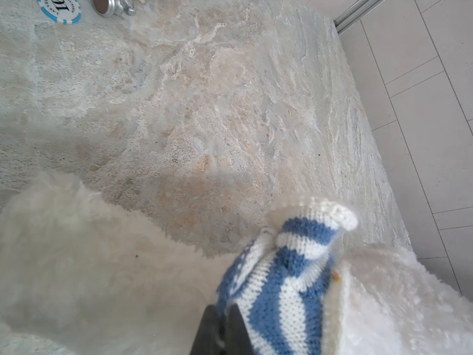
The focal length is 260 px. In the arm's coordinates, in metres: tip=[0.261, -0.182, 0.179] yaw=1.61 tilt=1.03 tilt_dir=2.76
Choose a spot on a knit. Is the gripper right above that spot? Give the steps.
Knit: at (283, 284)
Where the gripper would land: (103, 307)
Error right in the image ≈ 0.025 m
Error up in the image ≈ 0.011 m
Image right, in the arm's axes = (cos(yaw), sin(yaw)) = (cos(1.61), sin(1.61)) = (-0.039, 0.999)
Image up, in the arm's axes = (-sin(yaw), cos(yaw)) = (-0.999, -0.039)
Move = error right × image right + error up × image up = 0.025 × (-0.039, 0.999) + 0.011 × (-0.999, -0.039) = (-0.012, 0.025) m
Target = tip + move = (0.261, -0.182) + (-0.012, 0.025) = (0.249, -0.157) m
Length of the move = √((-0.012)² + 0.025²) = 0.028 m
Lined up (within 0.02 m)? 0.028 ≥ 0.02, so no
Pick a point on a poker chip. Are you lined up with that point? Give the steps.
Poker chip: at (59, 4)
Where the gripper would land: (103, 307)
Error right in the image ≈ -0.094 m
Error up in the image ≈ 0.272 m
Image right, in the arm's axes = (cos(yaw), sin(yaw)) = (cos(1.61), sin(1.61)) = (-0.039, 0.999)
Image up, in the arm's axes = (-sin(yaw), cos(yaw)) = (-0.999, -0.039)
Move = error right × image right + error up × image up = -0.094 × (-0.039, 0.999) + 0.272 × (-0.999, -0.039) = (-0.268, -0.105) m
Target = tip + move = (0.261, -0.182) + (-0.268, -0.105) = (-0.007, -0.287) m
Length of the move = √((-0.268)² + (-0.105)²) = 0.288 m
Lined up (within 0.02 m)? 0.288 ≥ 0.02, so no
